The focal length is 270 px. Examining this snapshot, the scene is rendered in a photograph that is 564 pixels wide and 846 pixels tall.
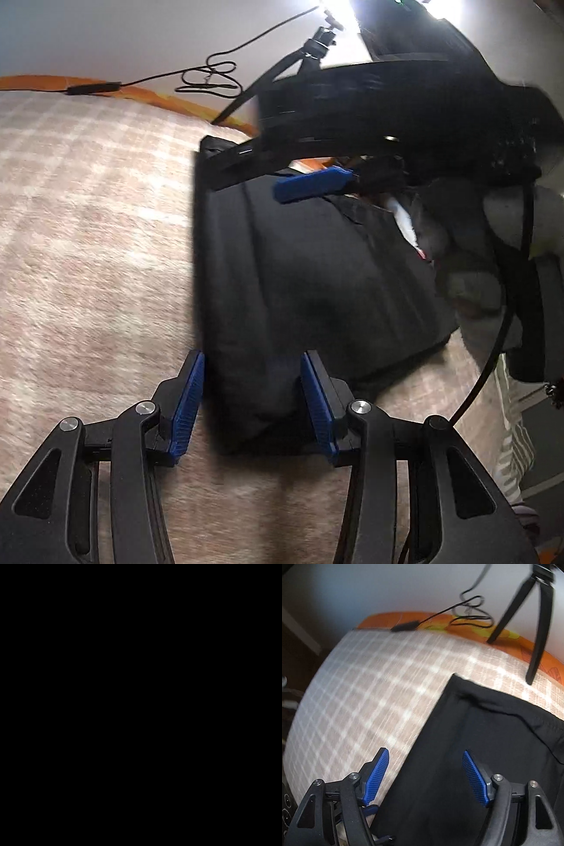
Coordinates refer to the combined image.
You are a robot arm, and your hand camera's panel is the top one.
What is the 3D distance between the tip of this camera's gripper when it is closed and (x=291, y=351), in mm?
21

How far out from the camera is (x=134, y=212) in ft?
0.466

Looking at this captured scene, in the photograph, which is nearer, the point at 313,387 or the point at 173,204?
the point at 313,387

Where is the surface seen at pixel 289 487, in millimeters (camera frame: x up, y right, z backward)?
(-107, 7, -110)

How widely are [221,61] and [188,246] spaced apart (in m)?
0.274

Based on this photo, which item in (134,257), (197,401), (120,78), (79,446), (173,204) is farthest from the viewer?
(120,78)

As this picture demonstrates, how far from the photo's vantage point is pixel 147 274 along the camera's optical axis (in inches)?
4.99

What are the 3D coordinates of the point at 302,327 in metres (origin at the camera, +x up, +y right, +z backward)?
(-0.026, 0.012, -0.153)

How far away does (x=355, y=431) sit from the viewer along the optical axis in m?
0.071

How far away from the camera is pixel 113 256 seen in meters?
0.120

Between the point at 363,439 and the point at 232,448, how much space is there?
64 millimetres

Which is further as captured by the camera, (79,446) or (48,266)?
(48,266)

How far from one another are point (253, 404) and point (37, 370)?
0.313 feet

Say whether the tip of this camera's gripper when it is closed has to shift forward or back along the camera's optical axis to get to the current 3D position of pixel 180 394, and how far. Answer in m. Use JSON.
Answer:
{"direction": "back", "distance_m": 0.050}

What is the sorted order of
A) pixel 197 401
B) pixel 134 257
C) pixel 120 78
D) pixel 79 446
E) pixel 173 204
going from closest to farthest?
pixel 79 446, pixel 197 401, pixel 134 257, pixel 173 204, pixel 120 78

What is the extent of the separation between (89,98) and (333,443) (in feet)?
1.156

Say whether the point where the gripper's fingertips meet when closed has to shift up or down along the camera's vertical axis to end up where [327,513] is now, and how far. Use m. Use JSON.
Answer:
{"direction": "down", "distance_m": 0.093}

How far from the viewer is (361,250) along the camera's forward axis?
0.814 ft

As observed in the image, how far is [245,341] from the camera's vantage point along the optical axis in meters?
0.125

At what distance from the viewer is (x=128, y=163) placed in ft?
0.529

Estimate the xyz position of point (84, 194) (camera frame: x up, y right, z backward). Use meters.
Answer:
(0.056, -0.120, -0.125)

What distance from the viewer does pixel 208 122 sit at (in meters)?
0.278

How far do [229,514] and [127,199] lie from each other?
186 mm

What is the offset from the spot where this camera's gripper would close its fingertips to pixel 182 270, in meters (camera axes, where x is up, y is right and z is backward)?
(0.045, -0.042, -0.013)

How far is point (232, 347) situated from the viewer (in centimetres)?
12.0

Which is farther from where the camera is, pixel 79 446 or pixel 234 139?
pixel 234 139

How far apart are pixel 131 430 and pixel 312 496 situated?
0.113m
